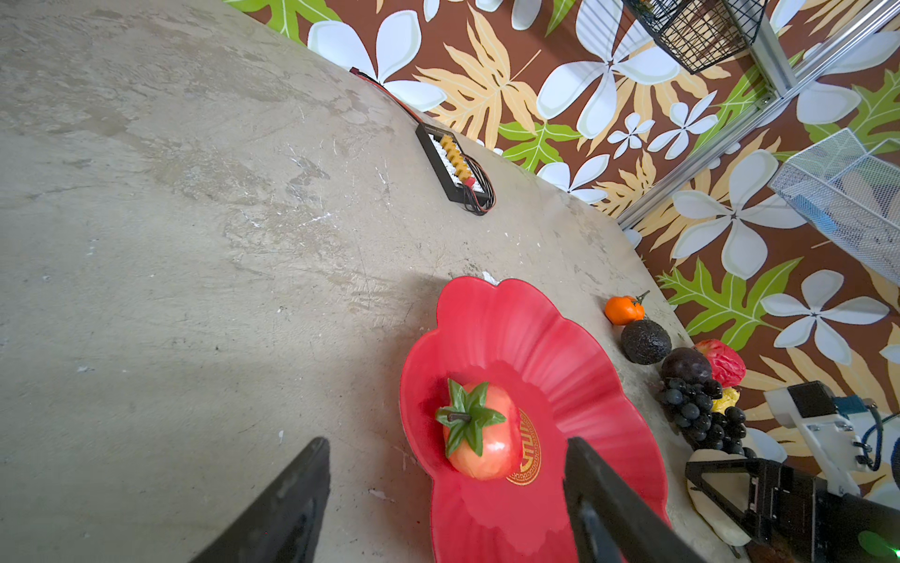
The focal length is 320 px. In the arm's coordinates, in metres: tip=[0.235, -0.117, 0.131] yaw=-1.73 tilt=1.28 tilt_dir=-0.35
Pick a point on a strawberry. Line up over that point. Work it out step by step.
Strawberry: at (491, 439)
Spot straight below the gripper: (321, 524)
Gap right in the image ~ 0.081 m
Gap up in the image ~ 0.039 m
Image right, in the arm's axes = (cos(yaw), sin(yaw)) = (cos(-1.73), sin(-1.73)) = (-0.159, -0.987)
Image up, in the arm's axes = (-sin(yaw), cos(yaw)) = (0.987, -0.159)
Move = gap right * image right + gap up * image up = 0.081 * (-0.159, -0.987) + 0.039 * (0.987, -0.159) = (0.026, -0.086) m
Target = tip + move = (0.235, -0.117) + (0.026, -0.086) = (0.261, -0.203) m
Length of the move = sqrt(0.026**2 + (-0.086)**2) = 0.090 m
Lined up before moving (within 0.02 m)? 0.090 >= 0.02, so no
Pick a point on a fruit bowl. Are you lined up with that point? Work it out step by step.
Fruit bowl: at (536, 341)
Spot straight below the gripper: (321, 524)
Gap right in the image ~ 0.171 m
Gap up in the image ~ 0.149 m
Image right, in the arm's axes = (cos(yaw), sin(yaw)) = (cos(-1.73), sin(-1.73)) = (-0.159, -0.987)
Image up, in the arm's axes = (-sin(yaw), cos(yaw)) = (0.987, -0.159)
Move = gap right * image right + gap up * image up = 0.171 * (-0.159, -0.987) + 0.149 * (0.987, -0.159) = (0.120, -0.192) m
Target = tip + move = (0.235, -0.117) + (0.120, -0.192) = (0.355, -0.309) m
Length of the move = sqrt(0.120**2 + (-0.192)**2) = 0.226 m
Lined up (within 0.02 m)? 0.226 >= 0.02, so no
